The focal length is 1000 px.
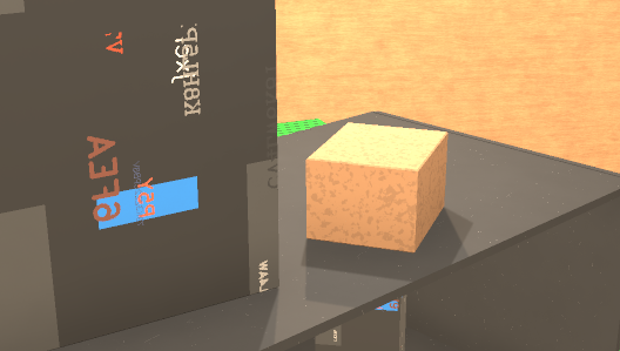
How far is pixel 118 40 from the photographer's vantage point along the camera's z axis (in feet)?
1.475

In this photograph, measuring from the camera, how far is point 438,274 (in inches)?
22.12

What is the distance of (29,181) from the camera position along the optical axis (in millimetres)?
445

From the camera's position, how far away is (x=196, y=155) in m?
0.488

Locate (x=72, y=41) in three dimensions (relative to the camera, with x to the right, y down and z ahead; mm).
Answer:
(-104, -58, 438)

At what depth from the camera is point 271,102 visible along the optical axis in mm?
504

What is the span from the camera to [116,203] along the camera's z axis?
0.471 m

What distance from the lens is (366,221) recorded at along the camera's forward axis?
58.7 centimetres

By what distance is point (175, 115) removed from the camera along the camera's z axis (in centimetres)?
47.6

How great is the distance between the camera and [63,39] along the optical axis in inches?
17.15
